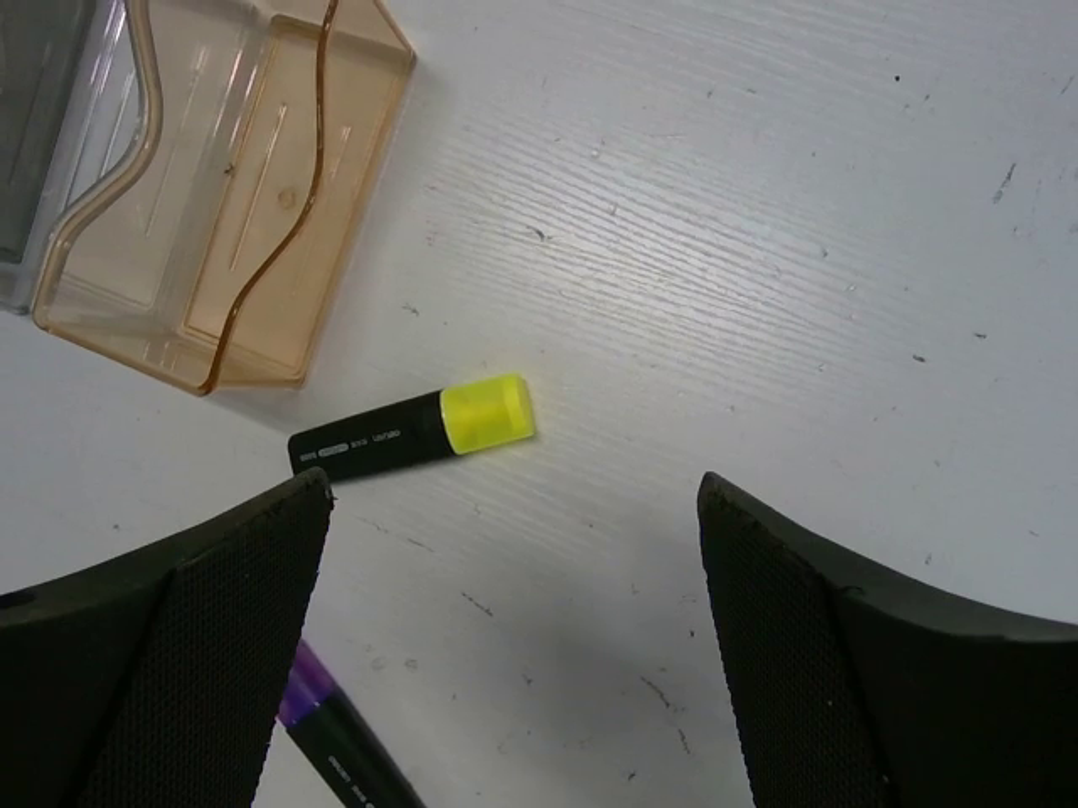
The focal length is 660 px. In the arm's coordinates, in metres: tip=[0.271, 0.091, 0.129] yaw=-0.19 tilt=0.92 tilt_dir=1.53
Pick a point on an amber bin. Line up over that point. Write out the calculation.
Amber bin: pixel (159, 281)
Going straight down, the gripper lands at: (581, 462)
Offset right in the picture ≈ -0.196 m
Offset up in the picture ≈ 0.080 m
Picture right, in the arm's axes = (cos(yaw), sin(yaw)) = (cos(-0.19), sin(-0.19)) = (0.982, -0.189)
Picture up, in the arm's axes = (-sin(yaw), cos(yaw)) = (0.189, 0.982)
Move = offset right × picture right + offset up × picture up = -0.196 × (0.982, -0.189) + 0.080 × (0.189, 0.982) = (-0.177, 0.116) m
Target = tip + move = (0.271, 0.091) + (-0.177, 0.116) = (0.094, 0.207) m
Length of the move = √((-0.177)² + 0.116²) = 0.212 m
Already lined up (within 0.02 m)? 0.212 ≥ 0.02, so no
